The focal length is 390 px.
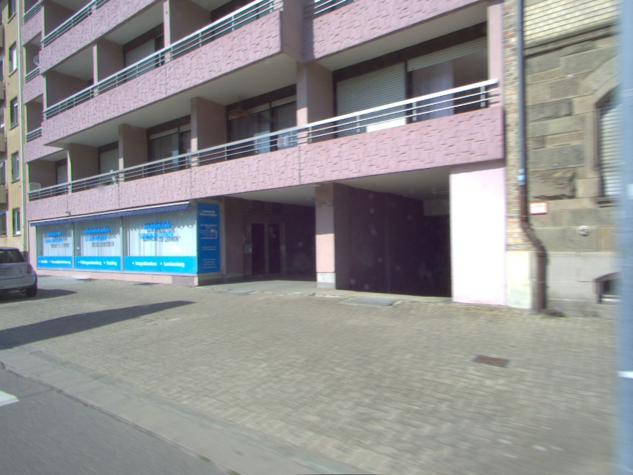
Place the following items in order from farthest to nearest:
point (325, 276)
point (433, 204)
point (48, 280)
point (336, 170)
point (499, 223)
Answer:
1. point (48, 280)
2. point (433, 204)
3. point (325, 276)
4. point (336, 170)
5. point (499, 223)

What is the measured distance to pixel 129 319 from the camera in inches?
306

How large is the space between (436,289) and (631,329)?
1059 centimetres

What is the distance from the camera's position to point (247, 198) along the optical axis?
45.1 feet

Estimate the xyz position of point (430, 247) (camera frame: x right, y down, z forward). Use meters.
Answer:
(4.56, 0.38, 15.22)

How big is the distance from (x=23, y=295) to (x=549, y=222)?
13.5 meters

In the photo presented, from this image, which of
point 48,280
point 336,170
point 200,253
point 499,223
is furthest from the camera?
point 48,280

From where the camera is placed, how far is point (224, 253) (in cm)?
1289

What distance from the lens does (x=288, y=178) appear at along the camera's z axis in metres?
9.75

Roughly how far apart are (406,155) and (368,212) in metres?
4.07

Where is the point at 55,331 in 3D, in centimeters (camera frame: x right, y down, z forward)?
(-464, 161, 719)

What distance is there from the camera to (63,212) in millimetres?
17878

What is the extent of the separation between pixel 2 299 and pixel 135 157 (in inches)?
250

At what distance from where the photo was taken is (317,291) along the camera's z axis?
31.3 feet

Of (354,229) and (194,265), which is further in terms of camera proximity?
(194,265)

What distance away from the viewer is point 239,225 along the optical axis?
1333cm

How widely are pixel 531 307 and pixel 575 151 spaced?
2.57 m

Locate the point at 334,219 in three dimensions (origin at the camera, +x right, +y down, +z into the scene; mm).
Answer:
(492, -442, 10224)

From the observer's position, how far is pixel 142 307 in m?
8.87

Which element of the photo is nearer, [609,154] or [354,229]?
[609,154]

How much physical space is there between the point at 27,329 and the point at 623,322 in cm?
999

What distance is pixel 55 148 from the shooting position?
1827 centimetres

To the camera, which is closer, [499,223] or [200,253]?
[499,223]
